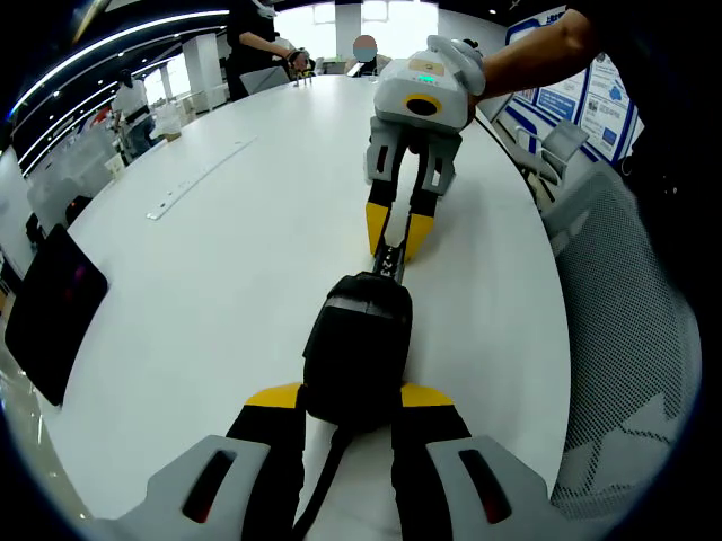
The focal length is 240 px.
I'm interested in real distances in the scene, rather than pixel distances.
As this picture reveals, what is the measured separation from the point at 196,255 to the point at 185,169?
12.76 inches

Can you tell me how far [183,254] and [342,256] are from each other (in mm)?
203

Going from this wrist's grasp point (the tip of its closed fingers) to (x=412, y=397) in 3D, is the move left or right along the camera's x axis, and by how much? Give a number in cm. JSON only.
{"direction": "right", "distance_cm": 2.2}

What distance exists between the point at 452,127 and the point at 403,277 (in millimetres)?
145

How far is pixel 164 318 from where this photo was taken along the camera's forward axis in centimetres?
18.8

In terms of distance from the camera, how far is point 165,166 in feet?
1.41

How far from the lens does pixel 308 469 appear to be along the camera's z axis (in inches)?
4.77

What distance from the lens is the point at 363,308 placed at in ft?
0.33

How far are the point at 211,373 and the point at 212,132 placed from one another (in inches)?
28.74

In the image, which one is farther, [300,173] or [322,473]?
[300,173]

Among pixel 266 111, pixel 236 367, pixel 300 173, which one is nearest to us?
pixel 236 367

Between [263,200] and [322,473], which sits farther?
[263,200]

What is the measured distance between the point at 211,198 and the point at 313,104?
59.5 centimetres

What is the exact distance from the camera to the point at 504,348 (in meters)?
0.18

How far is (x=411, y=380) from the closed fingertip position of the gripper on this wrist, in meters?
0.07

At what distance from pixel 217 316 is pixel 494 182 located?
0.46 m

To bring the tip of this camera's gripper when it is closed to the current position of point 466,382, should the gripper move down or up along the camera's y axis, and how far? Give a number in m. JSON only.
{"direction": "down", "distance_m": 0.029}

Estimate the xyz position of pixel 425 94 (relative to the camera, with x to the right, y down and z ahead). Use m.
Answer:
(0.049, -0.127, 0.126)

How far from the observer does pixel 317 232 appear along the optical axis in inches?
10.26

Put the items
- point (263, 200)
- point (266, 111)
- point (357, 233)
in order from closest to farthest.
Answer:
point (357, 233)
point (263, 200)
point (266, 111)

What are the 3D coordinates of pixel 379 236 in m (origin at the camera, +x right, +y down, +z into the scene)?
(0.022, -0.037, 0.219)

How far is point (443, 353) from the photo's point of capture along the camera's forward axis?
0.18 meters

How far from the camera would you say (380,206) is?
0.684 feet

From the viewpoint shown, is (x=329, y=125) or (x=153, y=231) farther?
(x=329, y=125)

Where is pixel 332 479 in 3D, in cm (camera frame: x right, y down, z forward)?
(-1.6, 13.5, 11.5)

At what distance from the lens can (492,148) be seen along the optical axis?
18.49 inches

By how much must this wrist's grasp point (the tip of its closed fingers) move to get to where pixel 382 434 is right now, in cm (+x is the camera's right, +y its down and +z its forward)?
(1.5, 5.2, 2.3)
